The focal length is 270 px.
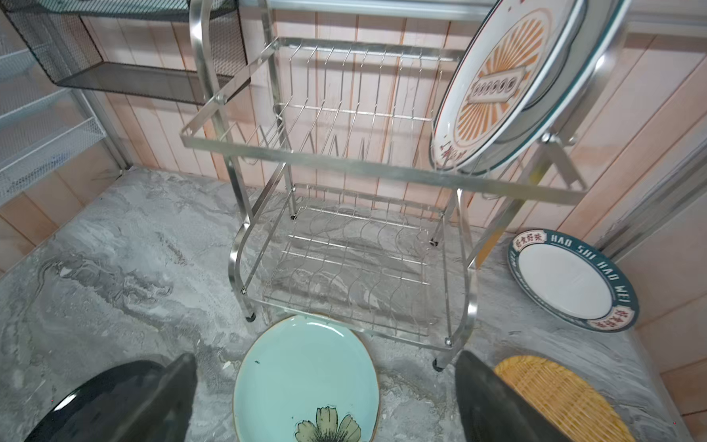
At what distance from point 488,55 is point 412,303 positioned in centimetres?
36.4

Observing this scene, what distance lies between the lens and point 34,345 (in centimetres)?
38.4

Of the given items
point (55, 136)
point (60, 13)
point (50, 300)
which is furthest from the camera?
point (55, 136)

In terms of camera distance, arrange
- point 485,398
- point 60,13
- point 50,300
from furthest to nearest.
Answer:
point 50,300 → point 60,13 → point 485,398

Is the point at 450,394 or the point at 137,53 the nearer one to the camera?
the point at 450,394

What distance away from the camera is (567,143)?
213 mm

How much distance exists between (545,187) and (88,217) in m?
0.84

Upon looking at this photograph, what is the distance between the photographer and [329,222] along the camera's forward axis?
24.00 inches

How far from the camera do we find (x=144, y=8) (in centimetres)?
34.9

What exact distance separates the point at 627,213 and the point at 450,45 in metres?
0.46

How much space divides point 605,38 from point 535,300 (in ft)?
1.44

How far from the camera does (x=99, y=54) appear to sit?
496mm

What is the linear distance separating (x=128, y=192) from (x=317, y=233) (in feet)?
1.64

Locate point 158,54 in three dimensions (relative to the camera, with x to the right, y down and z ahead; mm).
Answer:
(-397, -316, 496)

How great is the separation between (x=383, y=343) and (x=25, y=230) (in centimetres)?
79.8

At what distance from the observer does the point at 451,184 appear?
200 millimetres

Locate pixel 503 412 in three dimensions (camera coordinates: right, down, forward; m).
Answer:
(0.040, 0.049, 0.078)

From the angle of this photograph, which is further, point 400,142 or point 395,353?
point 400,142

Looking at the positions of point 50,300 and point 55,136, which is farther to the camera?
point 55,136

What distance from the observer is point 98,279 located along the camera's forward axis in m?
0.47

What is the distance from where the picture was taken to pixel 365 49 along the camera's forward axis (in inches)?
15.65

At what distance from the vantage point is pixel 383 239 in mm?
588

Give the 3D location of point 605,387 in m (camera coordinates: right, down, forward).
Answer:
(0.371, 0.230, 0.440)
